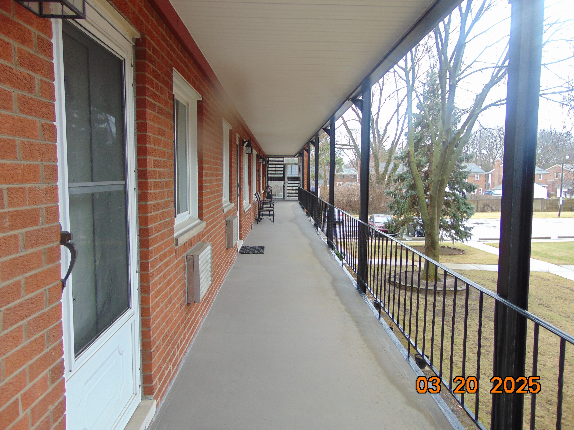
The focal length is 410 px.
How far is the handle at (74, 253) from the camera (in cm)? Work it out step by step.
Endpoints: (60, 231), (63, 288)
Actual size ≈ 22.0 cm
Size in the image = √((63 − 60)² + (288 − 231)²) = 57 px
Distance = focal length × actual size / size in the image = 410 × 22.0 / 57 = 158.2 cm
